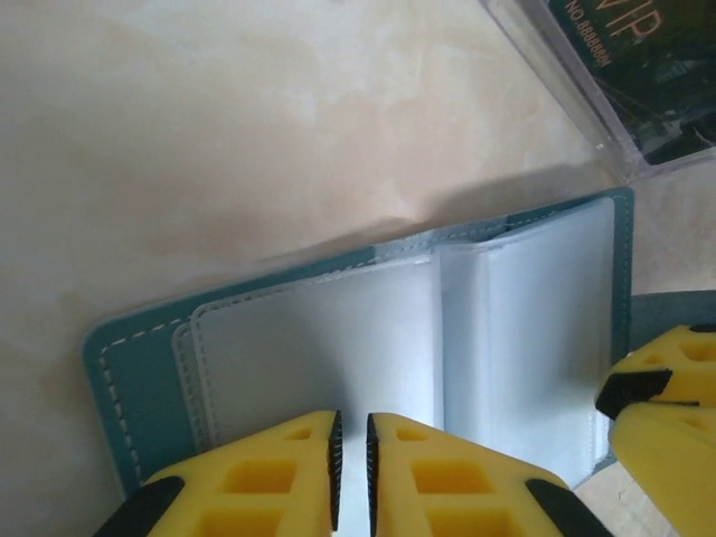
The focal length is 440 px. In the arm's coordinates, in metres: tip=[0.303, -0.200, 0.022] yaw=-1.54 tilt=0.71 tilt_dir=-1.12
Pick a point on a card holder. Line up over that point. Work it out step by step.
Card holder: pixel (133, 380)
Spot straight below the gripper: (337, 421)
Gap right in the image ≈ -0.040 m
Gap up in the image ≈ 0.019 m
Image right, in the arm's axes = (cos(yaw), sin(yaw)) = (cos(-1.54), sin(-1.54)) = (0.031, -1.000)
Image up, in the arm's axes = (-sin(yaw), cos(yaw)) = (1.000, 0.031)
Move = gap right * image right + gap up * image up = -0.040 * (0.031, -1.000) + 0.019 * (1.000, 0.031) = (0.018, 0.041) m
Target = tip + move = (0.303, -0.200) + (0.018, 0.041) = (0.321, -0.159) m
Length of the move = sqrt(0.018^2 + 0.041^2) = 0.045 m
Already lined up (within 0.02 m)? 0.045 >= 0.02, so no
